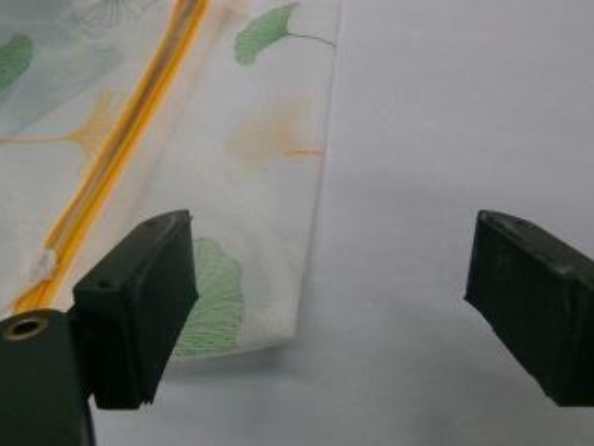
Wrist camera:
In this image, the depth of the spot at pixel (305, 417) is roughly 0.106 m.
Relative to the camera, the spot at pixel (277, 233) sits at a depth of 0.142 m.
Of the spot at pixel (116, 357) and the spot at pixel (188, 179), the more distant from the viewpoint is the spot at pixel (188, 179).
